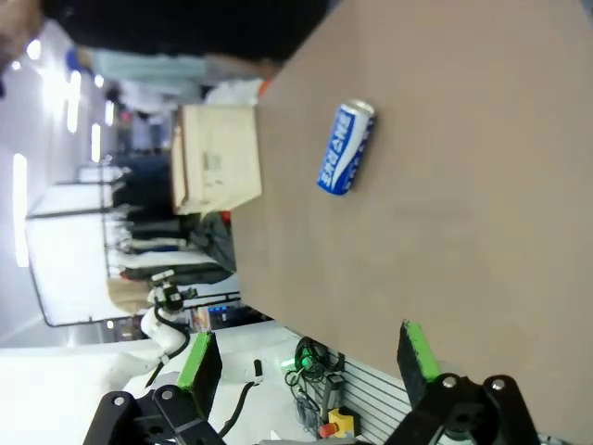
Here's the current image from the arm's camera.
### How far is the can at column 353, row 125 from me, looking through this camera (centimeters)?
Somewhere near 43.9 cm.

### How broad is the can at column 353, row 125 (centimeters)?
5.0 cm, roughly.

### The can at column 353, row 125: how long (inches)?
My estimate is 5.6 in.

